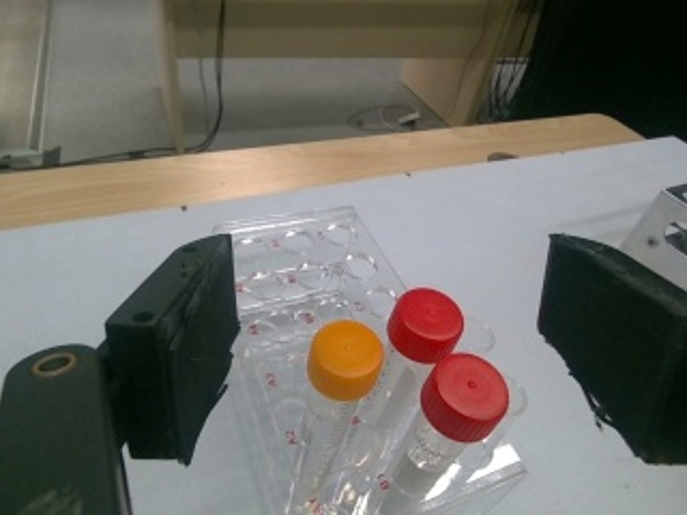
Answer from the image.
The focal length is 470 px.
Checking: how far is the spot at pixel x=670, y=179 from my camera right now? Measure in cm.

49.9 cm

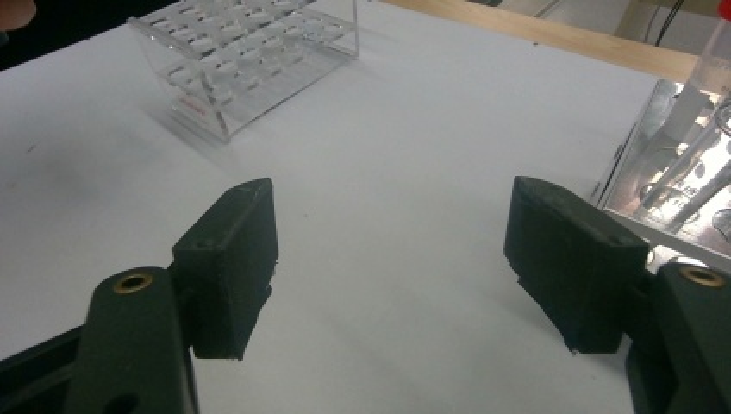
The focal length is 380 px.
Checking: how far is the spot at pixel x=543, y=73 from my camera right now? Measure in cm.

32.3 cm

